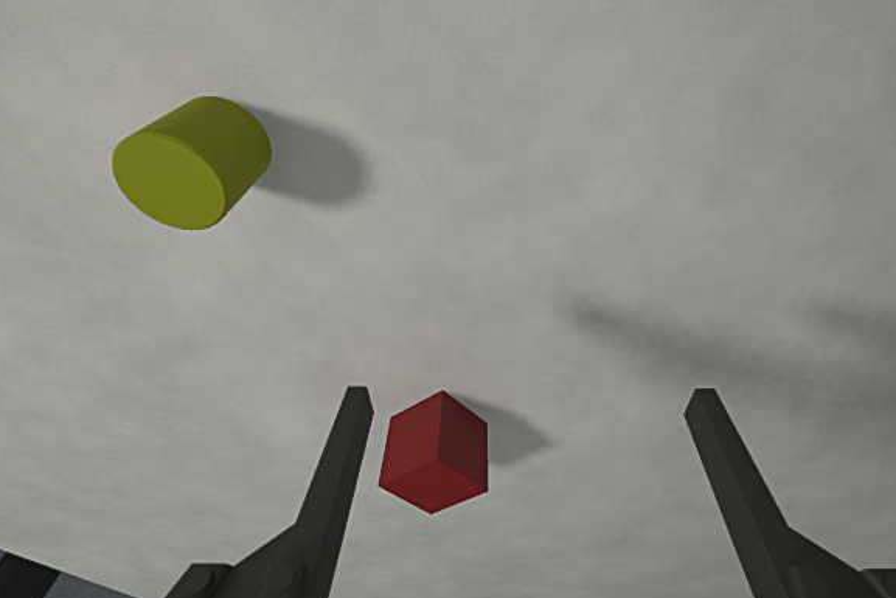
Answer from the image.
Q1. Which way must you shift to be aligned with the cylinder: left or right?
A1. left

Q2. In the direction the gripper is pointing, how far off is the cylinder?
A2. 3.4 cm

Q3. Determine if the end effector, advanced 6 cm along its pointing direction, would still be short of the block. (Y/N)
A3. N

Q4. Should the end effector go left or right so it's aligned with the block?
A4. left

Q5. Quick check: fingertips to the spot at (466, 179), along the approach axis, how far?
A5. 6.8 cm

Q6. Operator question: is the spot at (466, 179) to the gripper's left in this view? (Y/N)
A6. Y

